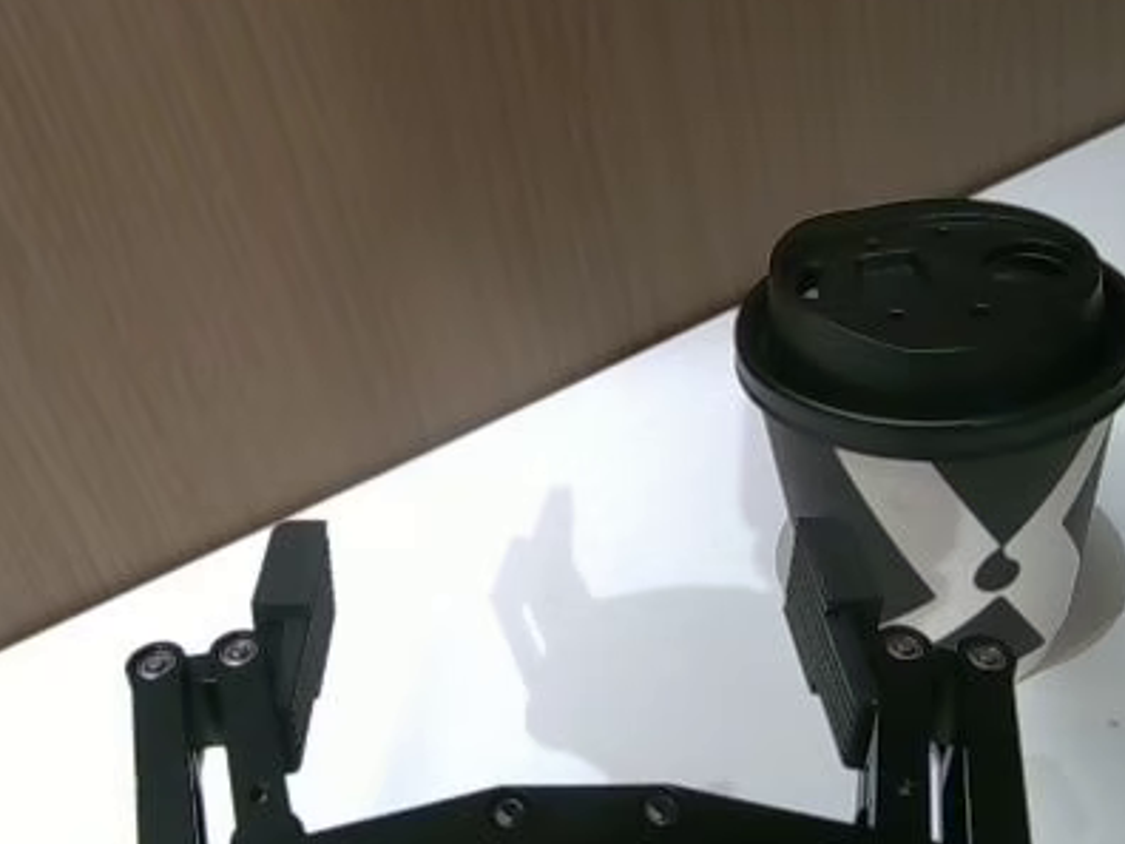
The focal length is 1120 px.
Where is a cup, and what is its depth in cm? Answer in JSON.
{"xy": [941, 350], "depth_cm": 21.4}
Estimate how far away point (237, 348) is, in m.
0.374
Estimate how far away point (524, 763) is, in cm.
27.2
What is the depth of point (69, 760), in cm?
30.2
